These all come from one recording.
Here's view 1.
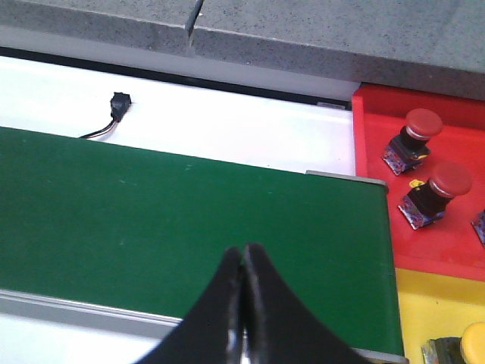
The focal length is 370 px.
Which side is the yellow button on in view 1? right
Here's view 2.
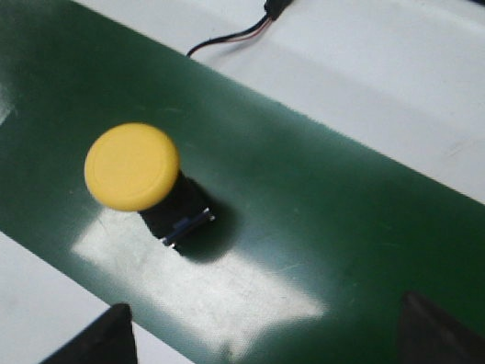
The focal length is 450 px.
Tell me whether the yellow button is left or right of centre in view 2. left
